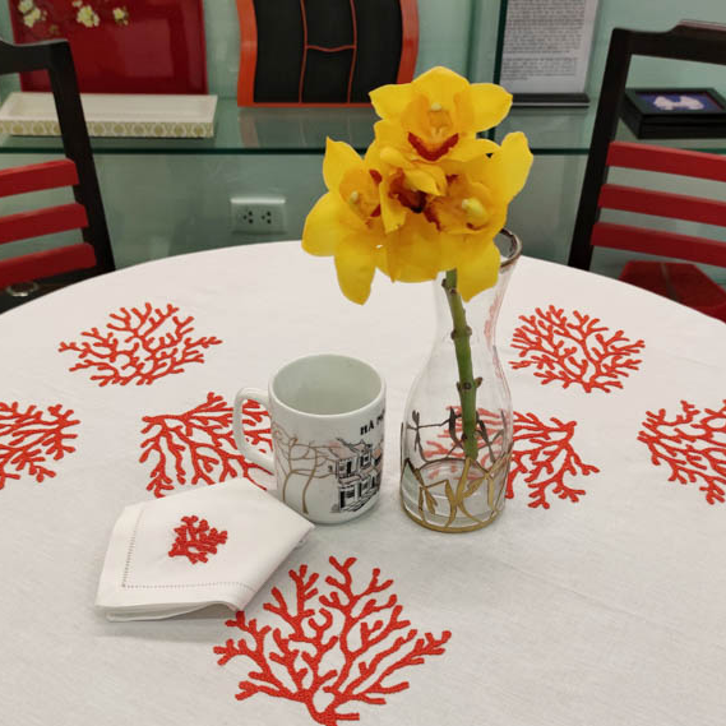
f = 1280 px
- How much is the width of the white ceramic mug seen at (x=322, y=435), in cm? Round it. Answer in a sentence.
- A gripper closing on the white ceramic mug seen at (x=322, y=435) needs an opening of about 9 centimeters.
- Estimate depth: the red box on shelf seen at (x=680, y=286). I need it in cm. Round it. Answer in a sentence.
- The depth of the red box on shelf seen at (x=680, y=286) is 162 centimeters.
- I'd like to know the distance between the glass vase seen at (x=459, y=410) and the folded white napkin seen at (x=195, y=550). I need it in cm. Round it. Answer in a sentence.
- A straight line from the glass vase seen at (x=459, y=410) to the folded white napkin seen at (x=195, y=550) would be 19 centimeters long.
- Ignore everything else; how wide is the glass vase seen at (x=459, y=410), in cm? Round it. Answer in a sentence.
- A grasp on the glass vase seen at (x=459, y=410) requires a jaw opening of about 7 centimeters.
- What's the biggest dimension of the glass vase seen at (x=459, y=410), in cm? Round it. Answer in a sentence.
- In the real world, the longest dimension of the glass vase seen at (x=459, y=410) is about 19 centimeters.
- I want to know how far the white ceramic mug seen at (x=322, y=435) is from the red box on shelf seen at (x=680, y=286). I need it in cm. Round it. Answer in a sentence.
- The distance separating the white ceramic mug seen at (x=322, y=435) and the red box on shelf seen at (x=680, y=286) is roughly 98 centimeters.
